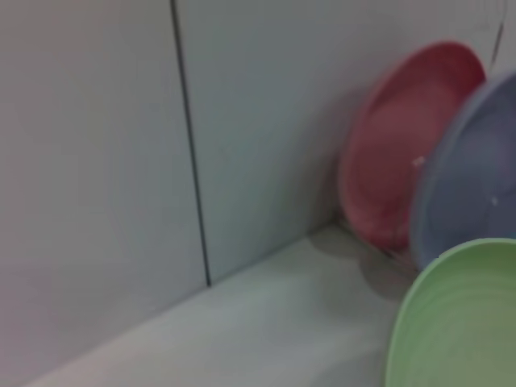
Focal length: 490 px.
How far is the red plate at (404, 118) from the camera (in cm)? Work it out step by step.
True span ≈ 17.7 cm
Edges: (358, 232), (447, 42)
Span in the image = √((447 - 358)² + (232 - 42)²) = 210 px
Depth = focal length · true span / span in the image = 490 · 17.7 / 210 = 41.3 cm
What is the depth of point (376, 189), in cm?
46.5
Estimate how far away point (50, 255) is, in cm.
34.4
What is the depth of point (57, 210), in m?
0.332
